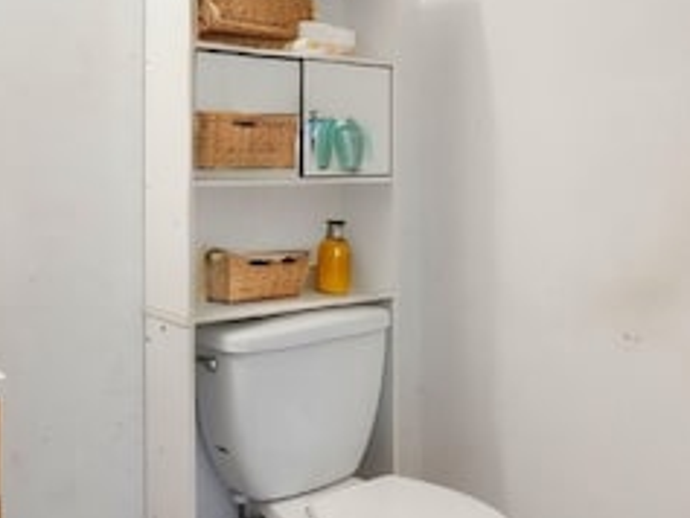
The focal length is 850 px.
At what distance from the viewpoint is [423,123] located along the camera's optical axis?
2.30 metres

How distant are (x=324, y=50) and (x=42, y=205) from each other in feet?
2.32

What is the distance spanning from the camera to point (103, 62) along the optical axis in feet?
5.70

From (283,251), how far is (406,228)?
1.40 feet

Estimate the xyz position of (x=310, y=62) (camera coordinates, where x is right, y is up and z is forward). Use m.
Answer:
(-0.08, 0.45, 1.87)

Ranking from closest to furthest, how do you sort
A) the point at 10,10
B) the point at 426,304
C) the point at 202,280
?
the point at 10,10 → the point at 202,280 → the point at 426,304

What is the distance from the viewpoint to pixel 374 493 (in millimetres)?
1822

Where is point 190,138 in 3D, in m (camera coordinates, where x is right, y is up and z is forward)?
(-0.31, 0.24, 1.65)

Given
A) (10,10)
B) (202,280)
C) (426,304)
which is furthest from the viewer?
(426,304)

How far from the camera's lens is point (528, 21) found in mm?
2029

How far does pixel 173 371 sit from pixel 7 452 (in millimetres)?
354

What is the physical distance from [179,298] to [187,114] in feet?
1.23

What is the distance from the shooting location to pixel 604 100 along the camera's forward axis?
1.90 m

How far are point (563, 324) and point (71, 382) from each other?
1.11 metres

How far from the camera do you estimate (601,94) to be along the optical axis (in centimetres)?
190

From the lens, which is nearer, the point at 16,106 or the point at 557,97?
the point at 16,106

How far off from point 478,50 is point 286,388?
99 cm

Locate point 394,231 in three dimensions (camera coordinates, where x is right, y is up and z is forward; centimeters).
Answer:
(11, 7, 203)

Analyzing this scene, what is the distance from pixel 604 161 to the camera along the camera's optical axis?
1914mm

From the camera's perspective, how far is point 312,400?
6.08ft

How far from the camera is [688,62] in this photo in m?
1.75

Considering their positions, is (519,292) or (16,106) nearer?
(16,106)

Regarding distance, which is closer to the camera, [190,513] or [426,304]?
[190,513]
